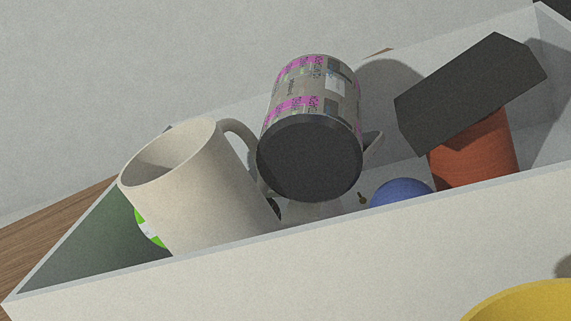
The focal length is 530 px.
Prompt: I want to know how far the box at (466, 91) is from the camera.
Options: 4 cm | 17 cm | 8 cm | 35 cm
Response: 35 cm

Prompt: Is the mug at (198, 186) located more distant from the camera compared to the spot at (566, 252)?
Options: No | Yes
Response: Yes

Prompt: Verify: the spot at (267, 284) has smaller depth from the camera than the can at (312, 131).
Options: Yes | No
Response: Yes

